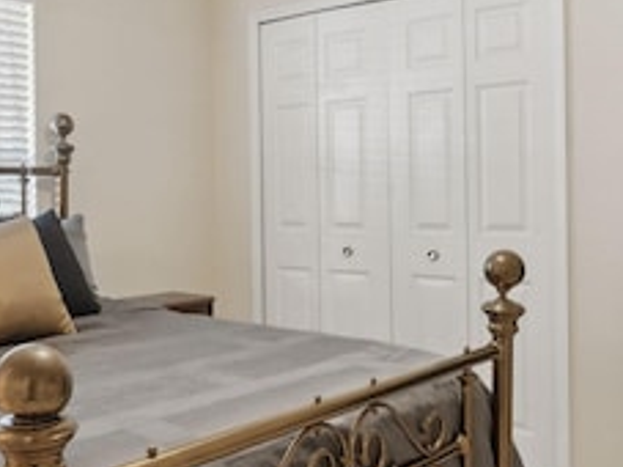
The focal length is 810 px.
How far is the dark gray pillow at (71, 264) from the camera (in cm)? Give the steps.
Edges: (43, 213), (88, 315)
Real size ≈ 38.1 cm
Size in pixels = √((88 - 43)² + (315 - 213)²) = 111 px
Distance from the camera = focal length · real size / size in pixels = 810 · 38.1 / 111 = 278.0 cm
